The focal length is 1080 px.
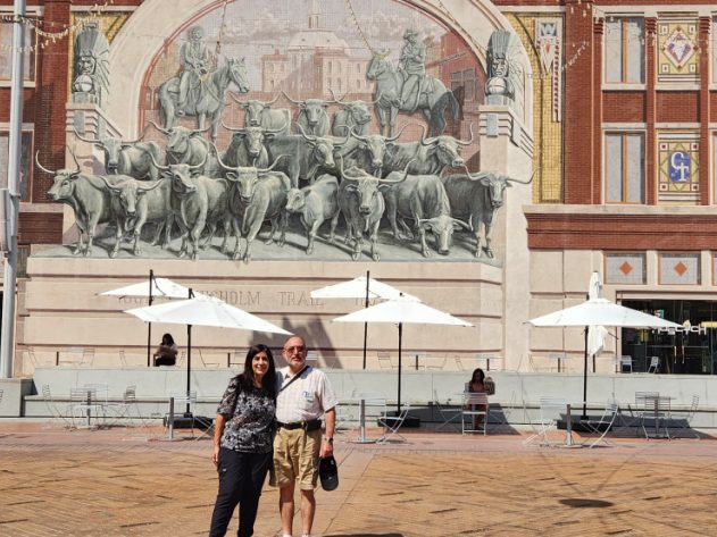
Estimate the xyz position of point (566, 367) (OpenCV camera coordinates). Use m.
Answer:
(6.05, 2.88, 31.17)

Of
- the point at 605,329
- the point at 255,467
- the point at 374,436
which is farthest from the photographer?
the point at 605,329

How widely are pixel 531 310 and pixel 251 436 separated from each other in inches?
917

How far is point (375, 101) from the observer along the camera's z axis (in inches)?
1293

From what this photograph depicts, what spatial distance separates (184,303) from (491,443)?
20.4 feet

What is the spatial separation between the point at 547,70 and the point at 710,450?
1691 centimetres

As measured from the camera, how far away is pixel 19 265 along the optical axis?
32779 mm

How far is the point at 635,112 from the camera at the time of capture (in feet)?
105

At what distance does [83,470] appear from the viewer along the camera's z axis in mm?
14743

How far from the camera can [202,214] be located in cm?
3034

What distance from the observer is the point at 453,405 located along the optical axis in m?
22.3

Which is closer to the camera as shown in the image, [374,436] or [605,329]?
[374,436]

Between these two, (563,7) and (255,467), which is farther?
(563,7)

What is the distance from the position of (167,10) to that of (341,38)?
5452 mm

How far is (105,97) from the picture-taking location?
32778mm

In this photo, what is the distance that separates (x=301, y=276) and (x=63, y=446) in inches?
512

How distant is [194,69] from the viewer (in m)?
33.4

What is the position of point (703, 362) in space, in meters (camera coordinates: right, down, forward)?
(10.37, 2.83, 32.01)

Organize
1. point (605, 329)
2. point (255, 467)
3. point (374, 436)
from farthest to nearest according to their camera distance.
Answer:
point (605, 329) > point (374, 436) > point (255, 467)

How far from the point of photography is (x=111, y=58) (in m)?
33.2

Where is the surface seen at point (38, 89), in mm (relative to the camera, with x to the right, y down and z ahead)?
(-9801, -5498, 33422)

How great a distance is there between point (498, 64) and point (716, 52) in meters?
6.67

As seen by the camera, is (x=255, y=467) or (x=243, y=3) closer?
(x=255, y=467)
